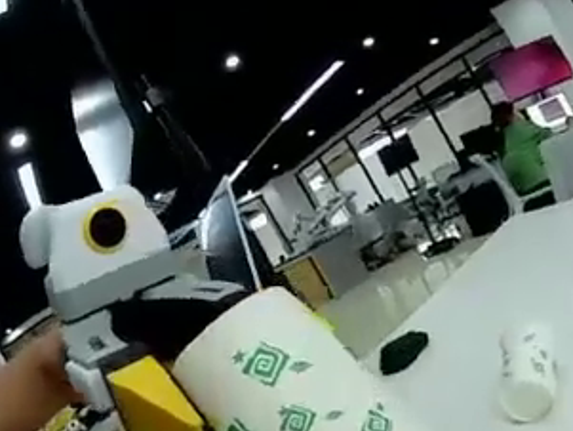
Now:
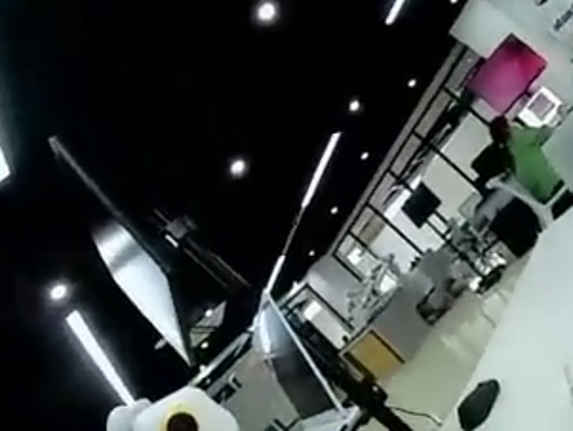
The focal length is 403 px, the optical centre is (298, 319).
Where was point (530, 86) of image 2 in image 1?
[548, 88]
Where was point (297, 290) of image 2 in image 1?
[250, 199]
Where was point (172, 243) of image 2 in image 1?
[147, 108]
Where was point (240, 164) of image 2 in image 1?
[236, 61]
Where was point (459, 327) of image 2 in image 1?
[397, 281]
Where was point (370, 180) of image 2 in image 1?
[356, 116]
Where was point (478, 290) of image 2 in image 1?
[425, 253]
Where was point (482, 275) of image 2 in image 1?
[433, 241]
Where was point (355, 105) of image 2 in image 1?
[369, 42]
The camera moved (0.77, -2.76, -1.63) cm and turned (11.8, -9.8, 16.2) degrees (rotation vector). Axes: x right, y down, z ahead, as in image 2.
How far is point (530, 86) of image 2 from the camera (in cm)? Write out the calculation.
Same point in image 1: (548, 88)
Lens distortion: too large to triangulate
Estimated depth ~ 219.8 cm
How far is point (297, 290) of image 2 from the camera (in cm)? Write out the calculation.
Same point in image 1: (250, 199)
Lens distortion: small
Corrected for the turn = (250, 199) rotated by (-11.8, 9.8, -16.2) degrees = (300, 293)
Disparity in x = 300 - 297 = 3 px, too small to triangulate
Estimated depth ~ 547.8 cm
